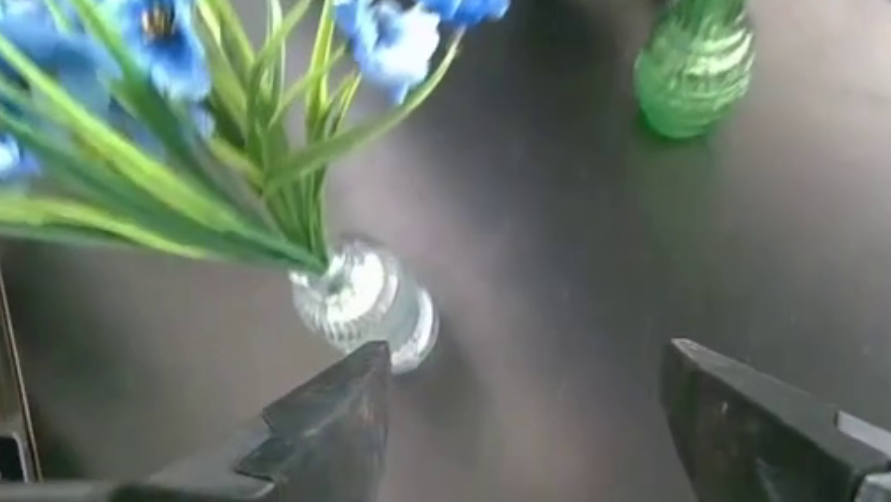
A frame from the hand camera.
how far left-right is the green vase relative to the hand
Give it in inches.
I'd say 4.5 in right.
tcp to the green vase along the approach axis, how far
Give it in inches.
10.3 in or so.
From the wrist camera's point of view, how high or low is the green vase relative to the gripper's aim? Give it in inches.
Shift 2.2 in up to line up.
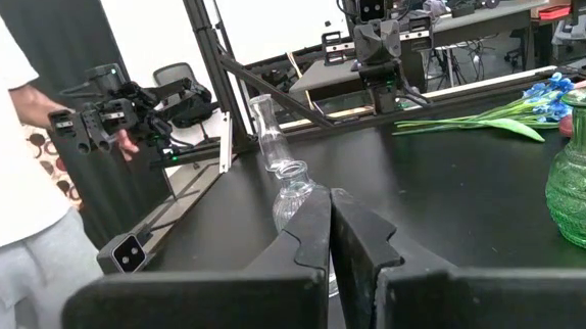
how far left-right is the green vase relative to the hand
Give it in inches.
I'd say 8.7 in right.
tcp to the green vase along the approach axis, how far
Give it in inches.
5.8 in or so.
